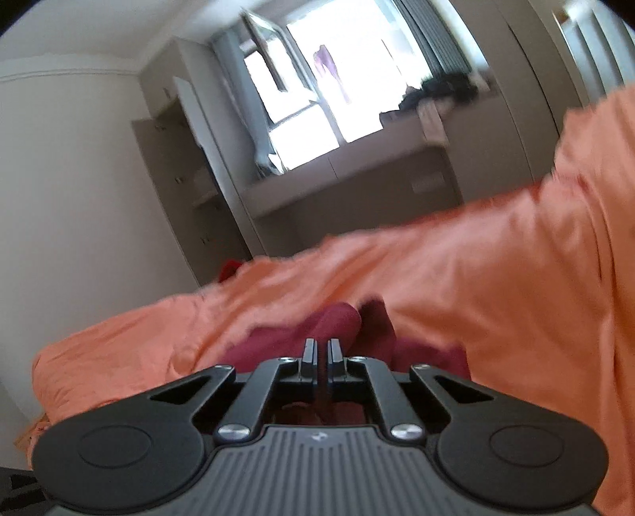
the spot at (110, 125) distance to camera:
1.605 m
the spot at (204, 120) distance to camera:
1.786 m
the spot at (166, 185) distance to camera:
2.034 m
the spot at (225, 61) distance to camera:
2.011 m
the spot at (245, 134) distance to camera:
2.207 m
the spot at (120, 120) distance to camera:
1.694 m
